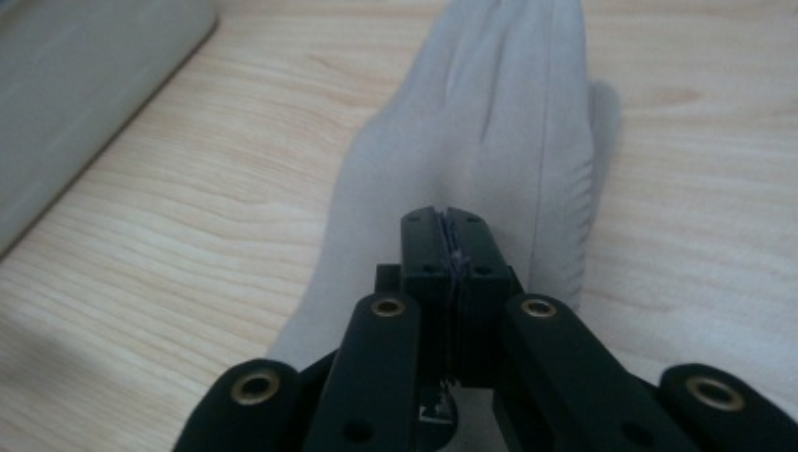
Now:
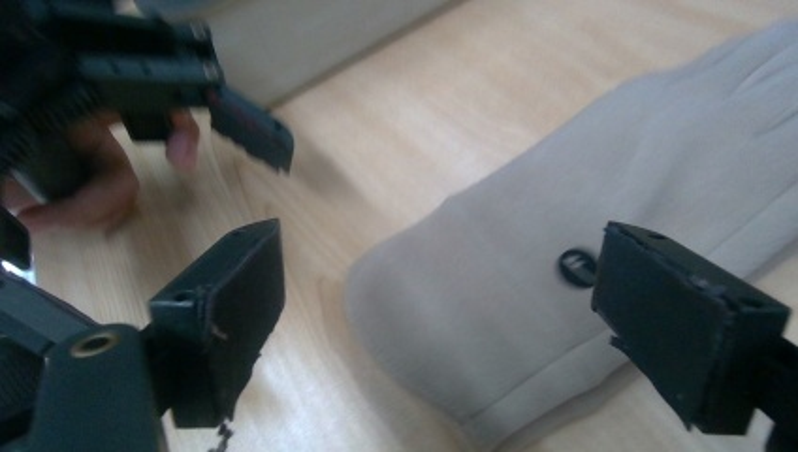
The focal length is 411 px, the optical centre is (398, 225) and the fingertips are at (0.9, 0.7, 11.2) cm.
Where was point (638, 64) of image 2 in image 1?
[374, 81]
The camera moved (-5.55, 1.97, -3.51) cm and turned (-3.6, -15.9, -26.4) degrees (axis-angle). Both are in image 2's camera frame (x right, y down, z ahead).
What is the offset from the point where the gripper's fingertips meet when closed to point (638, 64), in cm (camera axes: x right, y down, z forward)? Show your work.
Match in image 1: (374, 81)
Lens distortion: small
With the camera's turn undone = (374, 81) rotated by (3.6, 15.9, 26.4) degrees = (565, 76)
Disparity in x = 565 - 638 = -73 px
Pixels from centre = 565 - 398 = 167 px
Depth = (focal length * move right - pixels from centre * move ahead) / disparity = (411 * (-5.55) - 167 * (-3.51)) / (-73) = (-2281.05 - (-586.17)) / (-73) = -1694.88 / (-73) = 23.2 cm
Right of the camera ≈ 13.7 cm
Down from the camera ≈ -9.2 cm
Offset = (right, down, depth) - fingertips = (13.7, -9.2, 23.2) - (0.9, 0.7, 11.2) = (12.8, -9.9, 12.0) cm
Between the fingers? no
